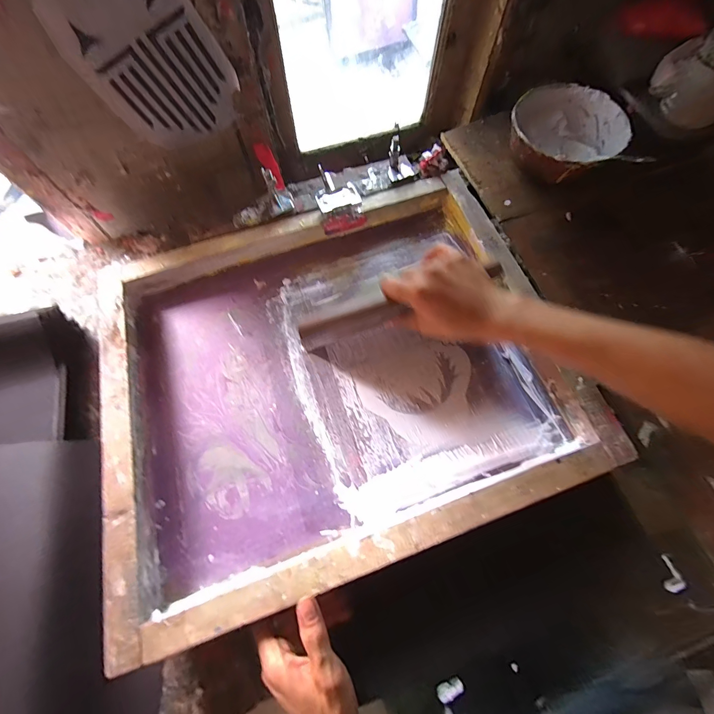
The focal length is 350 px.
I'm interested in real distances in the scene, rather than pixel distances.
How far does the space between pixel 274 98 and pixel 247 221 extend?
0.756 feet

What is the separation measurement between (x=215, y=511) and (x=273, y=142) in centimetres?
57.2

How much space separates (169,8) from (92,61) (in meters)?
0.112

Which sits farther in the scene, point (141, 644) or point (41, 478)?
point (41, 478)

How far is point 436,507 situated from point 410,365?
0.575ft

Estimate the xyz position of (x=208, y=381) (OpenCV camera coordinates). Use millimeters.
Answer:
(-199, 30, 470)

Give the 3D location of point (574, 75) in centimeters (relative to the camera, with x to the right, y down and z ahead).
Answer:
(39.7, -51.6, 61.6)

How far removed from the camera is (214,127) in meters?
0.503

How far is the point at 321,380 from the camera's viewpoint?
1.554 feet

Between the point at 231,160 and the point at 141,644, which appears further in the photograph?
the point at 231,160

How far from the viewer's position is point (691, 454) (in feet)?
1.472

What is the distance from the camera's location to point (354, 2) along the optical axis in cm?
143.6

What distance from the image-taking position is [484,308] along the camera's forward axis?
0.357 m

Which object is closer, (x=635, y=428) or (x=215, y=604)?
(x=215, y=604)

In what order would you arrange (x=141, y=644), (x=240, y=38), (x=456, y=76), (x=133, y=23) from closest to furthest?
(x=141, y=644) < (x=133, y=23) < (x=240, y=38) < (x=456, y=76)

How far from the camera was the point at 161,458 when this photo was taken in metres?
0.435

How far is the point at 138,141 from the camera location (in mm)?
489

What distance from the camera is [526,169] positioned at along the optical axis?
21.99 inches

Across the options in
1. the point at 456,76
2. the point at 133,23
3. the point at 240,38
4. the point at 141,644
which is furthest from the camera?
the point at 456,76

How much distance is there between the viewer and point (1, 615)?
37.2cm

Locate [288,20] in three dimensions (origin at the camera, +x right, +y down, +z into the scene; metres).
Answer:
(-0.426, -2.099, 2.038)

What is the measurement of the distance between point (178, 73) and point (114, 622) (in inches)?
24.51

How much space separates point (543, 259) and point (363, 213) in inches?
11.32
